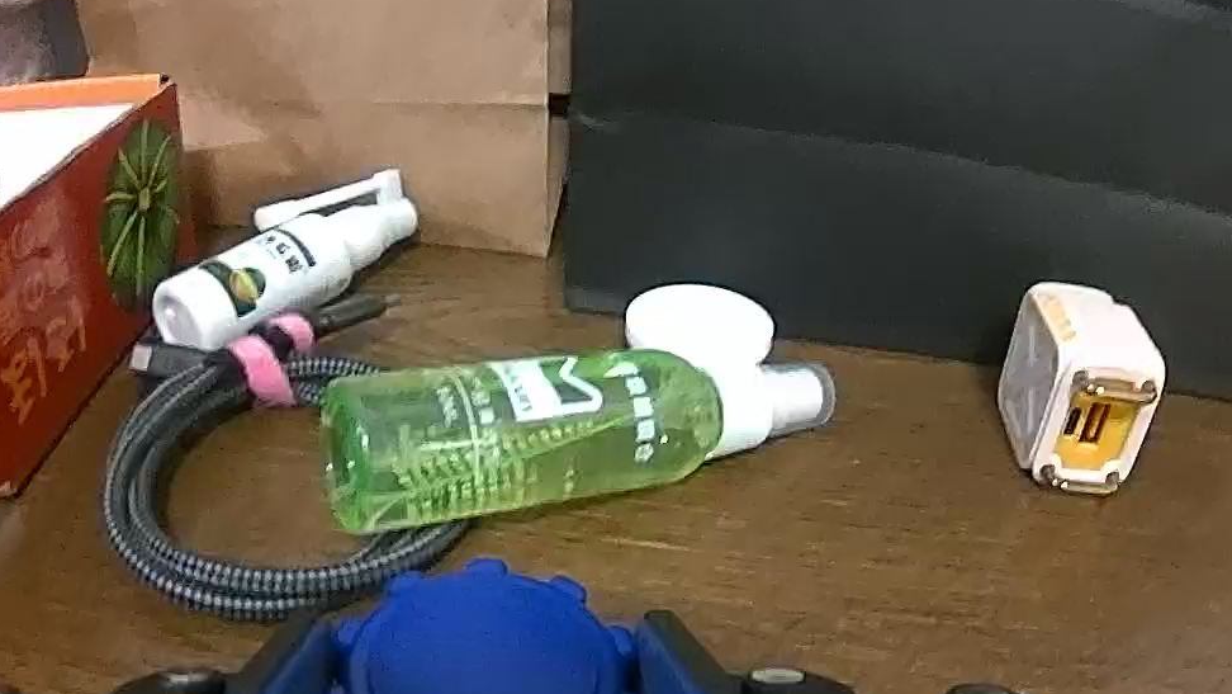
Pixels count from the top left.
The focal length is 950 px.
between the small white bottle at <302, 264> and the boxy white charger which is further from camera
The small white bottle.
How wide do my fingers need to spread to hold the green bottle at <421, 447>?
3.1 cm.
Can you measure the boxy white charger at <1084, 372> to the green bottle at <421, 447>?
16.8 cm.
